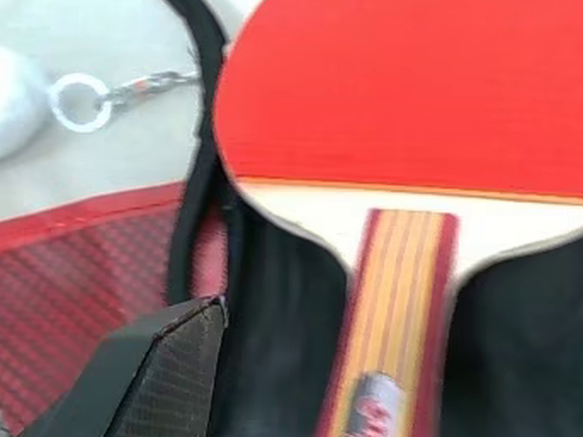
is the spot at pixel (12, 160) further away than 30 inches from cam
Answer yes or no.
No.
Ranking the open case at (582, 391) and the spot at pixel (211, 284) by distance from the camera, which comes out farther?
The spot at pixel (211, 284).
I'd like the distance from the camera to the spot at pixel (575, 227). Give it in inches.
Around 6.3 inches.
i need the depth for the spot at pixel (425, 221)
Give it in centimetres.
Around 17.1 centimetres.
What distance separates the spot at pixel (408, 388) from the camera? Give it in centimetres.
Around 14.6 centimetres.
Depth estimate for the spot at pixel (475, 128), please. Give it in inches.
Around 7.2 inches.
